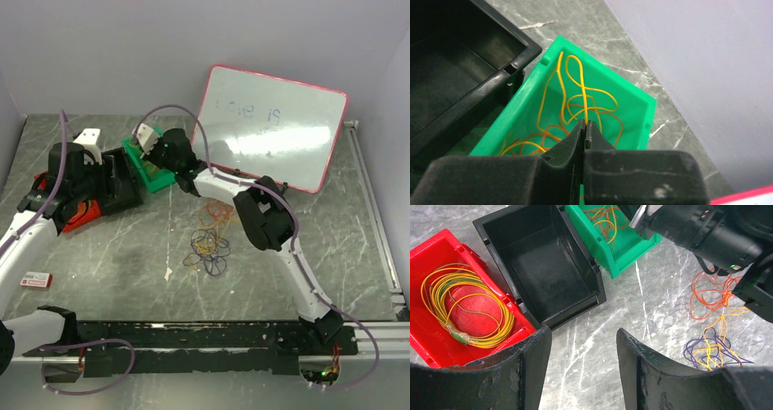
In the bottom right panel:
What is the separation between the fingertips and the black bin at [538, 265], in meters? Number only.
0.218

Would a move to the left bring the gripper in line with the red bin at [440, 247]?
yes

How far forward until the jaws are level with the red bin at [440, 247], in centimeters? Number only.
13.3

